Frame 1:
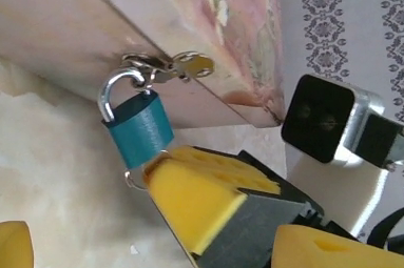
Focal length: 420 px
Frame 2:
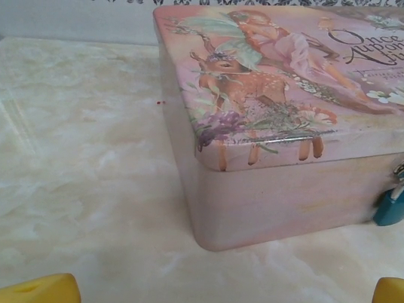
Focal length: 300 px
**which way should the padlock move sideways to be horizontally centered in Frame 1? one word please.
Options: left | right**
right

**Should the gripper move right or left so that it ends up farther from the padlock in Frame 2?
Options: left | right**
left

